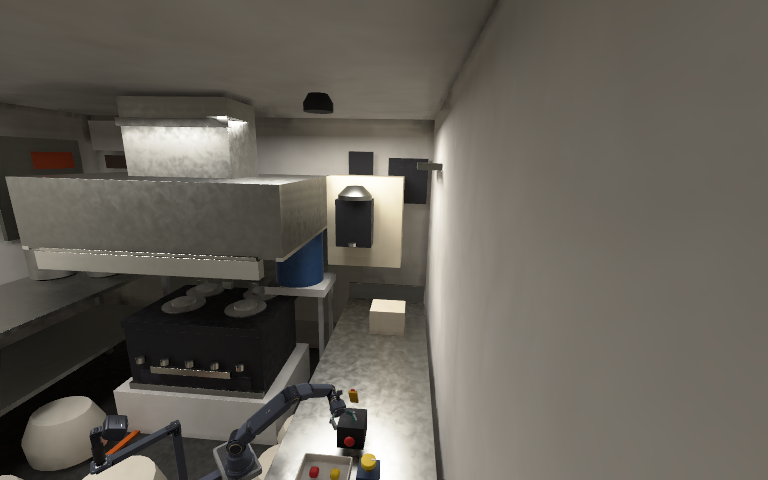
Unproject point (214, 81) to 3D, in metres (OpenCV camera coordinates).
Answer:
(-1.016, -0.950, 1.979)

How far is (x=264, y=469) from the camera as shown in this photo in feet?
7.465

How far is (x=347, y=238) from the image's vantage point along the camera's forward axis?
10.270 feet

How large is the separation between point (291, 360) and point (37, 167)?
317.9 centimetres

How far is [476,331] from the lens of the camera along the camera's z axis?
3.343 feet

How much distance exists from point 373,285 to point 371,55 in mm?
2480

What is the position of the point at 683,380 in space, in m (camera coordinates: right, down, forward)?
(0.234, 0.110, 0.258)

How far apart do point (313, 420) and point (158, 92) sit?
2.468 metres

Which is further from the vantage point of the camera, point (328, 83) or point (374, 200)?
point (374, 200)

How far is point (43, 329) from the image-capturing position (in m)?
3.362

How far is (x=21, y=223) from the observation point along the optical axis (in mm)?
2295

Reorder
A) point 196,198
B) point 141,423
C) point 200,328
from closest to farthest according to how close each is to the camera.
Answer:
point 196,198, point 200,328, point 141,423

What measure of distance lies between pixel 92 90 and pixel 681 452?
3.351 meters

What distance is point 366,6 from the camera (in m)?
0.965

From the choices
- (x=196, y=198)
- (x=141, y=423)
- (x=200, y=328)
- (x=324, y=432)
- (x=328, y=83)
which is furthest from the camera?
(x=141, y=423)

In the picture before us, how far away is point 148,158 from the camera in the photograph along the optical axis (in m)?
2.523

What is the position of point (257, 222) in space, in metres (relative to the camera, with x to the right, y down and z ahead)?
(-0.823, -0.114, 2.147)

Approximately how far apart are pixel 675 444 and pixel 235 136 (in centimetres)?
281.7

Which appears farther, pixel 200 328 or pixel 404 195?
pixel 404 195

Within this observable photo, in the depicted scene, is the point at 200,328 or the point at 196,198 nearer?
the point at 196,198

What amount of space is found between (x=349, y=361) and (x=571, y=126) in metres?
2.326

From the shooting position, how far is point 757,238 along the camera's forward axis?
20.7 cm

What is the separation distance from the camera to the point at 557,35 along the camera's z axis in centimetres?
51.8
